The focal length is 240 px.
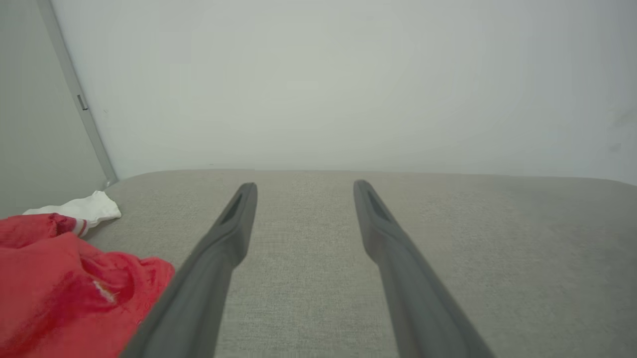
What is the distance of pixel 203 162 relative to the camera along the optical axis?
0.643 m

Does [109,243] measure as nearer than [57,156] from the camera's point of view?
Yes

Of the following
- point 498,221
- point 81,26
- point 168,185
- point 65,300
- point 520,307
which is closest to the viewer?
point 65,300

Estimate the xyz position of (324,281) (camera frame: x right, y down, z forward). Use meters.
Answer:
(0.008, 0.109, 0.240)

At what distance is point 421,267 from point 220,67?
591mm

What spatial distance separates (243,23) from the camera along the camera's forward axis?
0.501m

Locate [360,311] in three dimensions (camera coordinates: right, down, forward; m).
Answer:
(0.039, 0.124, 0.215)

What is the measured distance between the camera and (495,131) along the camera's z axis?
60.4 centimetres

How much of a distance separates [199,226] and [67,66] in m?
0.548

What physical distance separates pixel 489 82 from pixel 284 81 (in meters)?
0.473

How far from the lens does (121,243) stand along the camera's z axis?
285 millimetres

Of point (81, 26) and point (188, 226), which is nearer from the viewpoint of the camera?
point (188, 226)

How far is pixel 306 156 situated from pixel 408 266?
0.571m

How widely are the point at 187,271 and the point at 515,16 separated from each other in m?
0.725

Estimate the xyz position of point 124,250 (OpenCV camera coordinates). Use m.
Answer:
(-0.221, 0.091, 0.274)

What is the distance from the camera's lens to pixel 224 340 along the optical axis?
0.633ft

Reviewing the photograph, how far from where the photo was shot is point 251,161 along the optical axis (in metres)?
0.638

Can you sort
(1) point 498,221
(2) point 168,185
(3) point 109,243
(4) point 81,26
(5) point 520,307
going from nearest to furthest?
(5) point 520,307 < (3) point 109,243 < (1) point 498,221 < (2) point 168,185 < (4) point 81,26

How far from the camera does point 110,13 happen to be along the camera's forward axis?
487mm

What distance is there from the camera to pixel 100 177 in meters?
0.623

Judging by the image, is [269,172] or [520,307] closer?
[520,307]

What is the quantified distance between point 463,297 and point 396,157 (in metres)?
0.440

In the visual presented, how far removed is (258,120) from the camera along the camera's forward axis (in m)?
0.591
